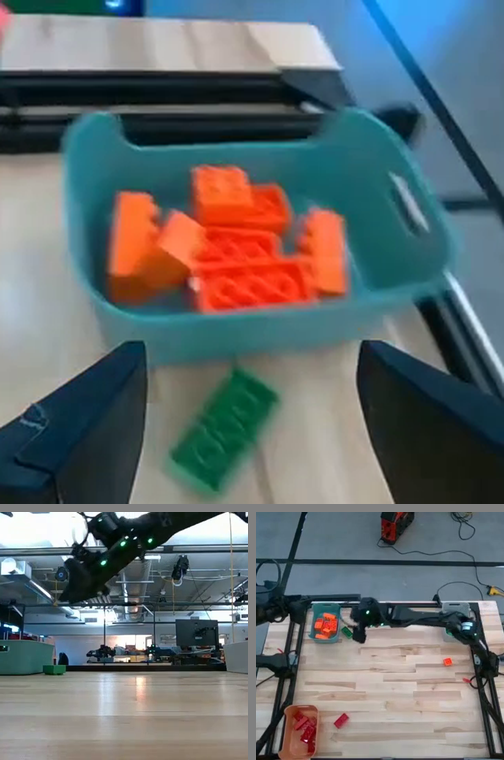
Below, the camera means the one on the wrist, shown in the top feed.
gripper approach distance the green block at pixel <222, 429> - 12.4 centimetres
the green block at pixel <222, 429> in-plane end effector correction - Left: 0.7 centimetres and down: 10.9 centimetres
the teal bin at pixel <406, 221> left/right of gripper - Right
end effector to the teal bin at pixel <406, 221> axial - 21.4 centimetres
